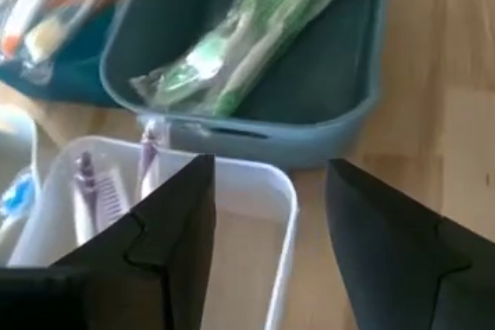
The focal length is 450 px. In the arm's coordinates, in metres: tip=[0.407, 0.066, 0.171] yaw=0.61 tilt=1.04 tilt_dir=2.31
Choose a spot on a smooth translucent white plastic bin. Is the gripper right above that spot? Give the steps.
Smooth translucent white plastic bin: pixel (241, 199)
Where the gripper would land: (313, 328)
Offset right in the image ≈ -0.032 m
Offset up in the image ≈ 0.065 m
Image right, in the arm's axes = (cos(yaw), sin(yaw)) = (cos(0.61), sin(0.61)) = (0.820, 0.573)
Image up, in the arm's axes = (-sin(yaw), cos(yaw)) = (-0.573, 0.820)
Move = offset right × image right + offset up × image up = -0.032 × (0.820, 0.573) + 0.065 × (-0.573, 0.820) = (-0.063, 0.035) m
Goal = tip + move = (0.407, 0.066) + (-0.063, 0.035) = (0.344, 0.101) m
Distance to move = √((-0.063)² + 0.035²) = 0.072 m
Lined up (within 0.02 m)? 0.072 ≥ 0.02, so no
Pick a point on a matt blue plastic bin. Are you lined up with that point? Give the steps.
Matt blue plastic bin: pixel (359, 6)
Where the gripper would land: (313, 328)
Offset right in the image ≈ 0.056 m
Offset up in the image ≈ 0.196 m
Image right, in the arm's axes = (cos(yaw), sin(yaw)) = (cos(0.61), sin(0.61)) = (0.820, 0.573)
Image up, in the arm's axes = (-sin(yaw), cos(yaw)) = (-0.573, 0.820)
Move = offset right × image right + offset up × image up = 0.056 × (0.820, 0.573) + 0.196 × (-0.573, 0.820) = (-0.066, 0.193) m
Goal = tip + move = (0.407, 0.066) + (-0.066, 0.193) = (0.341, 0.259) m
Distance to move = √((-0.066)² + 0.193²) = 0.204 m
Lined up (within 0.02 m)? 0.204 ≥ 0.02, so no
